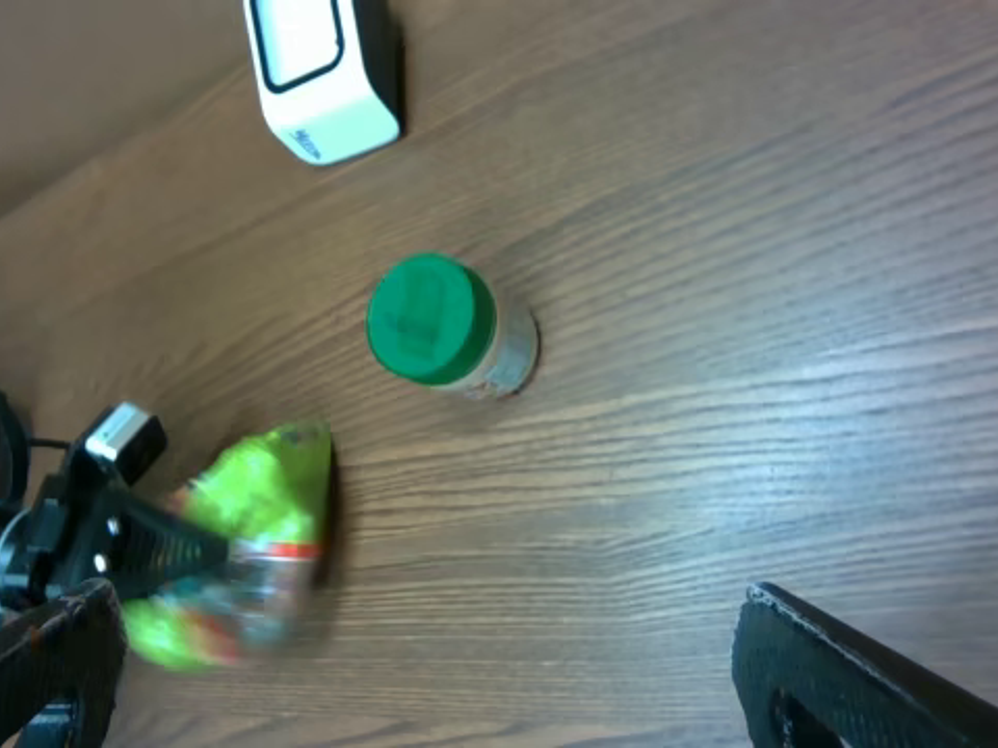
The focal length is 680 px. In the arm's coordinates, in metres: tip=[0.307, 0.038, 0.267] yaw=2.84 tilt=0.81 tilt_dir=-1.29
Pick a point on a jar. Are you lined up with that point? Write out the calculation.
Jar: pixel (452, 331)
Spot straight below the gripper: (713, 551)
Gap right in the picture ≈ -0.101 m
Gap up in the picture ≈ 0.105 m
Picture right, in the arm's axes = (cos(yaw), sin(yaw)) = (cos(2.84), sin(2.84)) = (-0.955, 0.297)
Picture up, in the arm's axes = (-sin(yaw), cos(yaw)) = (-0.297, -0.955)
Move = gap right · picture right + gap up · picture up = -0.101 · (-0.955, 0.297) + 0.105 · (-0.297, -0.955) = (0.065, -0.130) m
Target = tip + move = (0.307, 0.038) + (0.065, -0.130) = (0.372, -0.092) m
Distance to move = √(0.065² + (-0.130)²) = 0.145 m
Lined up (within 0.02 m)? 0.145 ≥ 0.02, so no
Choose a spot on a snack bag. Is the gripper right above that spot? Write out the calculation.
Snack bag: pixel (215, 616)
Spot straight below the gripper: (713, 551)
Gap right in the picture ≈ -0.267 m
Gap up in the picture ≈ -0.041 m
Picture right, in the arm's axes = (cos(yaw), sin(yaw)) = (cos(2.84), sin(2.84)) = (-0.955, 0.297)
Picture up, in the arm's axes = (-sin(yaw), cos(yaw)) = (-0.297, -0.955)
Move = gap right · picture right + gap up · picture up = -0.267 · (-0.955, 0.297) + (-0.041) · (-0.297, -0.955) = (0.267, -0.040) m
Target = tip + move = (0.307, 0.038) + (0.267, -0.040) = (0.574, -0.002) m
Distance to move = √(0.267² + (-0.040)²) = 0.270 m
Lined up (within 0.02 m)? 0.270 ≥ 0.02, so no
